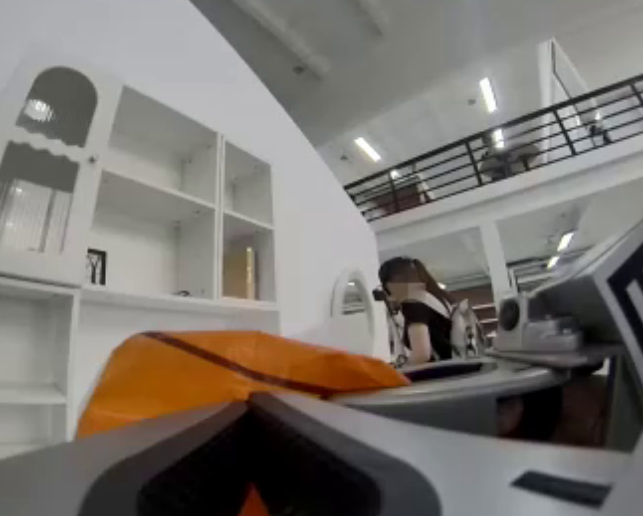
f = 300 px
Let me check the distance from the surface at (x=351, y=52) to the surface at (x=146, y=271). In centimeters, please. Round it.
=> about 442 centimeters
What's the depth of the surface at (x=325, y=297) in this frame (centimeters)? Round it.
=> about 188 centimeters
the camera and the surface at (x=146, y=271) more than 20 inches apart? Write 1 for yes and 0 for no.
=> 1
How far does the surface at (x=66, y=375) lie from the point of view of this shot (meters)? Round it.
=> about 0.46 meters
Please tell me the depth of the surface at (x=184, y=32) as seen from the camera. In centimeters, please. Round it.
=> about 130 centimeters
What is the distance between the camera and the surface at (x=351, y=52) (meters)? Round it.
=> about 3.95 meters
